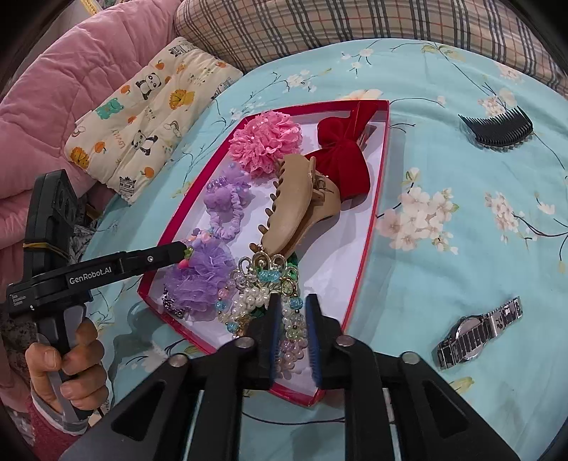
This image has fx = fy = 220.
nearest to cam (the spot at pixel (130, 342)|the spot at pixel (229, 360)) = The spot at pixel (229, 360).
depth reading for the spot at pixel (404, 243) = 13.6 centimeters.
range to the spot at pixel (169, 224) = 21.6 centimeters.
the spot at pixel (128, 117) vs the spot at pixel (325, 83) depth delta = 5.5 centimeters.
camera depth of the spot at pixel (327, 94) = 24.9 centimeters.
